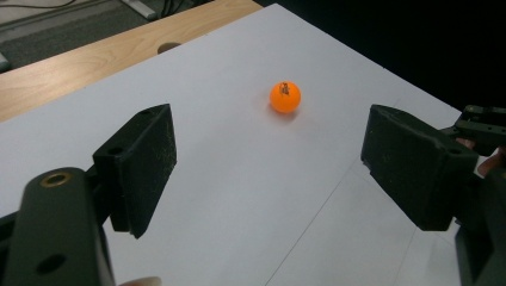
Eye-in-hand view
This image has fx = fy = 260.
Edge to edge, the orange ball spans 3.7cm.
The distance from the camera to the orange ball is 31.9cm.
